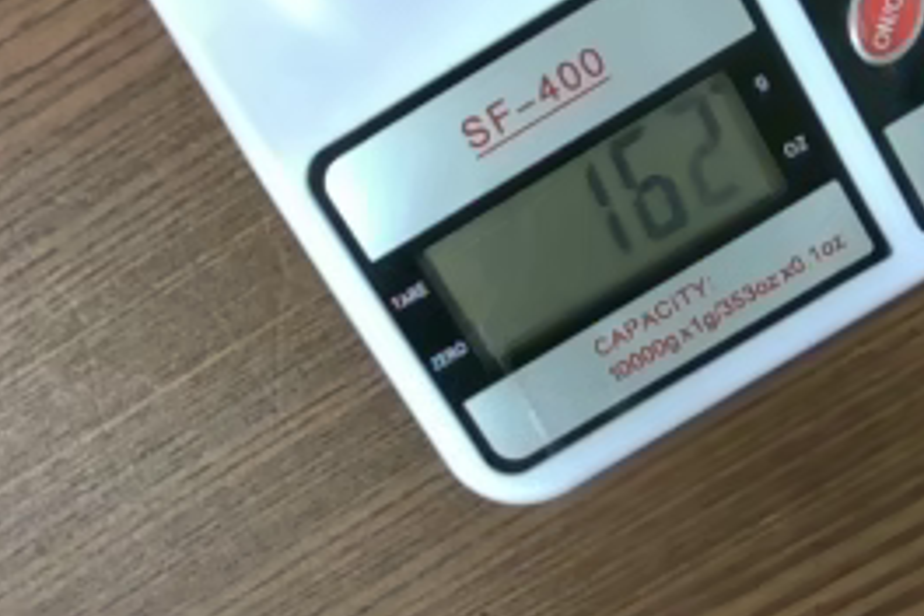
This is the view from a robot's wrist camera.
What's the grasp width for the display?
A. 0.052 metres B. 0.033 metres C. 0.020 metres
C

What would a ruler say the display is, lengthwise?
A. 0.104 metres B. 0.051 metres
B

